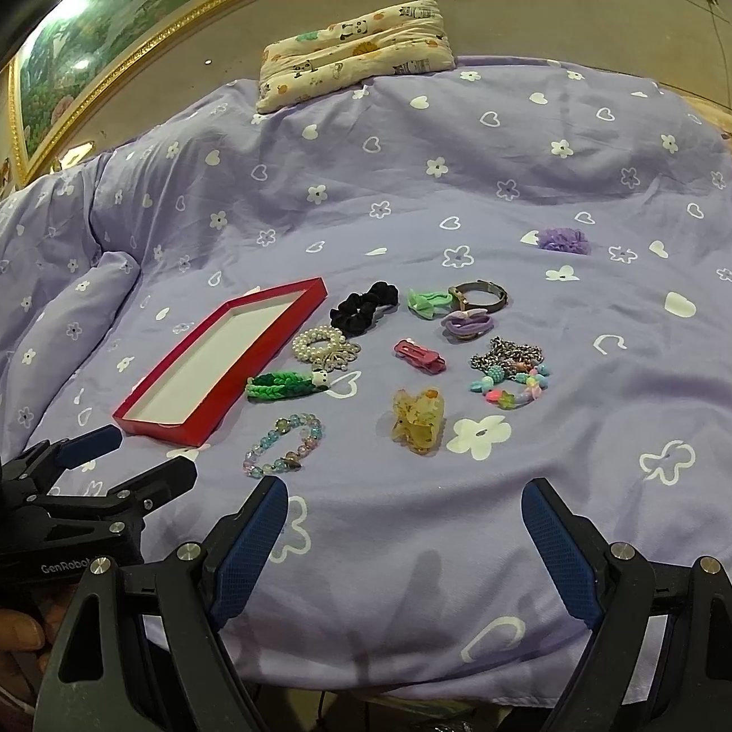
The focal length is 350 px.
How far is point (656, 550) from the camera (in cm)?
13.1
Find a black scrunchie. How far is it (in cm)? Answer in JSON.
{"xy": [352, 316], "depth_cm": 38.4}
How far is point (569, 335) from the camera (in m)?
0.293
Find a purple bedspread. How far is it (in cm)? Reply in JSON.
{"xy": [687, 423], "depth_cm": 18.1}
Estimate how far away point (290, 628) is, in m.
0.156
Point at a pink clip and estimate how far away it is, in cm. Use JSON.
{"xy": [418, 357], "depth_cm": 30.5}
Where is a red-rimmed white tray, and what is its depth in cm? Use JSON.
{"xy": [180, 402], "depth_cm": 36.3}
